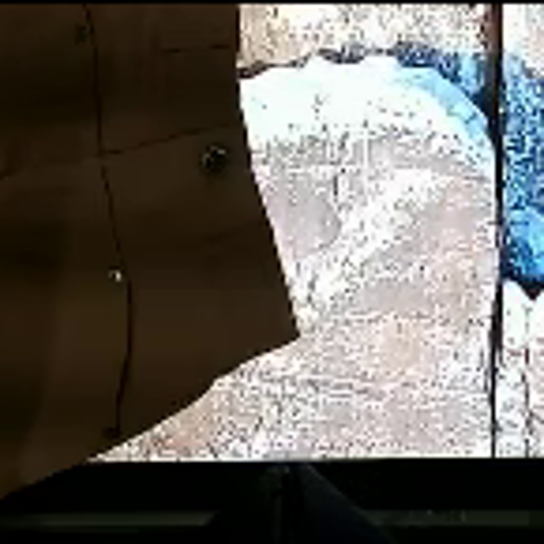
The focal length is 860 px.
real distance the point at (332,305) to the point at (91,287) (millimetres): 136
Euclidean the point at (377,136)–the point at (294,54) (millimetres): 68
the point at (538,144) depth estimate (millimetres): 510
real distance the point at (538,144) to the point at (73,328) (millimetres): 286
depth at the point at (294,54) (millimetres): 513
the point at (332,305) camera depth (millimetres): 497
